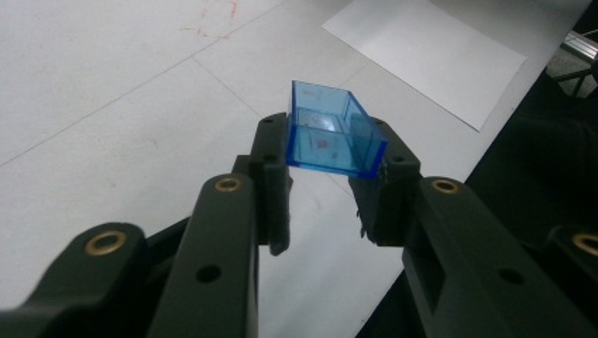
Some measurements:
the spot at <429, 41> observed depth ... 0.261 m
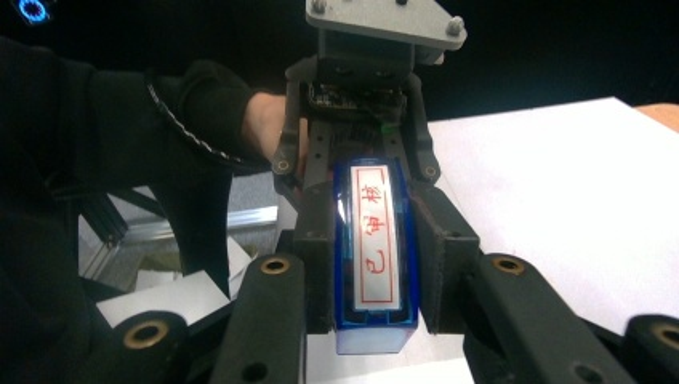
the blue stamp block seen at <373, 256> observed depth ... 0.084 m
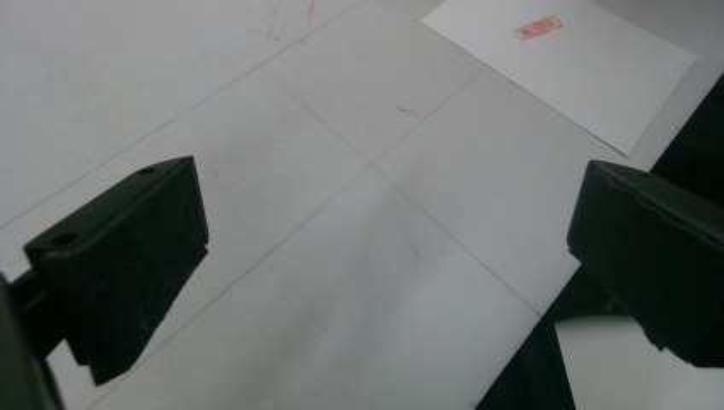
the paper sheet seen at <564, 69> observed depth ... 0.231 m
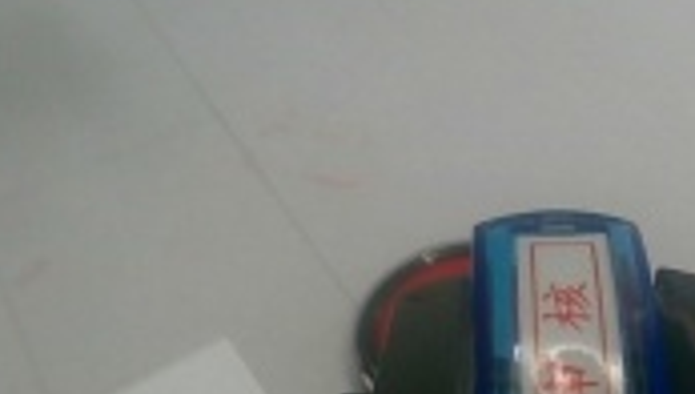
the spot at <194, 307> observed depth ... 0.285 m
